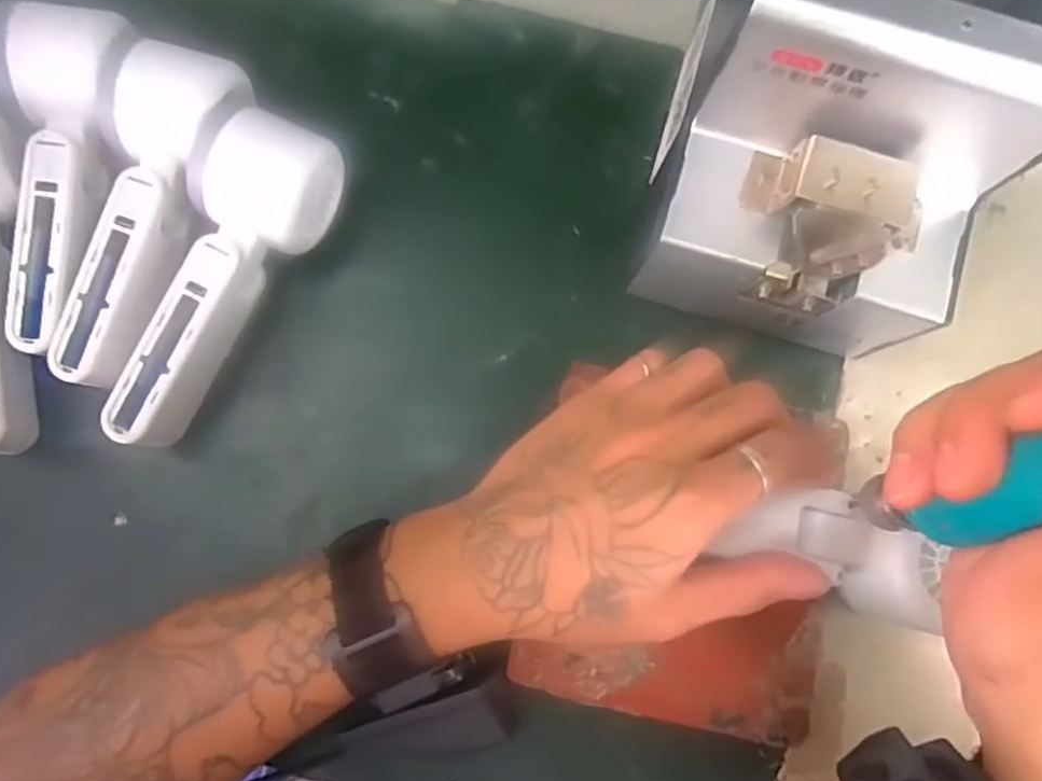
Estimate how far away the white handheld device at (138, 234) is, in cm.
32.2
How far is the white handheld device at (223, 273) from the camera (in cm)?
32.9
